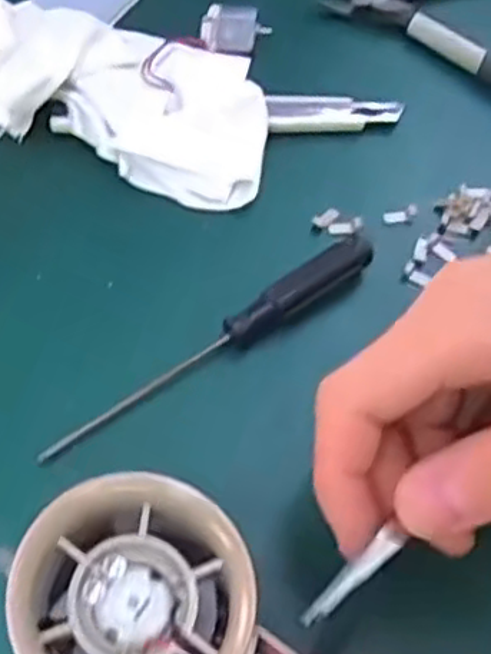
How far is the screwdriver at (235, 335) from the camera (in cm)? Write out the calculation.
Edges: (37, 461), (371, 243)
Real size across the line of sight ≈ 13.5 cm
Size in the image = √((371 − 37)² + (461 − 243)²) = 399 px
Focal length ≈ 850 px
Depth = focal length × real size / size in the image = 850 × 13.5 / 399 = 28.8 cm
